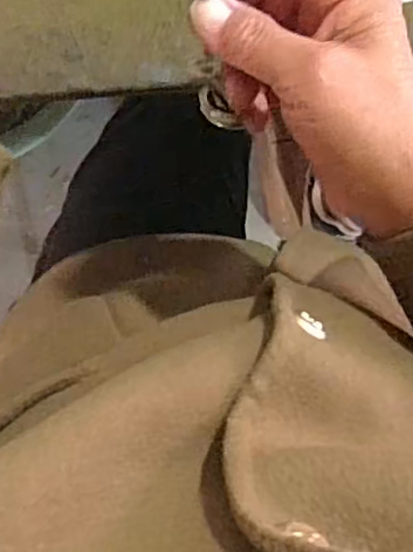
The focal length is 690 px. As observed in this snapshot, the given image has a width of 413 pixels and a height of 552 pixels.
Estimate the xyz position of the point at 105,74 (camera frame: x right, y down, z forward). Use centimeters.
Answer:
(-5.2, -10.5, 35.0)

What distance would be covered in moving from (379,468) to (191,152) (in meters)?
0.409

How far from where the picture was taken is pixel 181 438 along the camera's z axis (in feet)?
0.773

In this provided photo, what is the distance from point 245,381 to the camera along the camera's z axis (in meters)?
0.248

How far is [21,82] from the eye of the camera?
34.8 cm

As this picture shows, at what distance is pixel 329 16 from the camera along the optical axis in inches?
10.36

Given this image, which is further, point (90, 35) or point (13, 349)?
point (13, 349)

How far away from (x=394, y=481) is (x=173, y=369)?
0.079 metres

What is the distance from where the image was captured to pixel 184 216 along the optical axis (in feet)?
1.942

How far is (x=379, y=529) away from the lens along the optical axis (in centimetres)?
20.3

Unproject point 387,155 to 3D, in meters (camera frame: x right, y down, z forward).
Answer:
(0.066, -0.045, 0.256)

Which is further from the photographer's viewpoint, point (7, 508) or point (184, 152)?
point (184, 152)

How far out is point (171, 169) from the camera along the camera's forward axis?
58.2 centimetres

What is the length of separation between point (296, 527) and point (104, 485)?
57 mm

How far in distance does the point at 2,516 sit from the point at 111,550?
0.117 feet

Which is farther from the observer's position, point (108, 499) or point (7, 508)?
point (108, 499)

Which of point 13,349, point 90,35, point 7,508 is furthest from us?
point 13,349

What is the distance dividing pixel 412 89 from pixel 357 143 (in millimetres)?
30

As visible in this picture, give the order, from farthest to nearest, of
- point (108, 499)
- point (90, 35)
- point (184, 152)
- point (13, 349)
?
point (184, 152) → point (13, 349) → point (90, 35) → point (108, 499)

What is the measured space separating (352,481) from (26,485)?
94mm

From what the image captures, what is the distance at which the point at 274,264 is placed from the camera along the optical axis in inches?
16.72

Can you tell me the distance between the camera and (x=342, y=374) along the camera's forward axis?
0.263m

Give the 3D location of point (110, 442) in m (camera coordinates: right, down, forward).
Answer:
(-0.030, 0.051, 0.218)
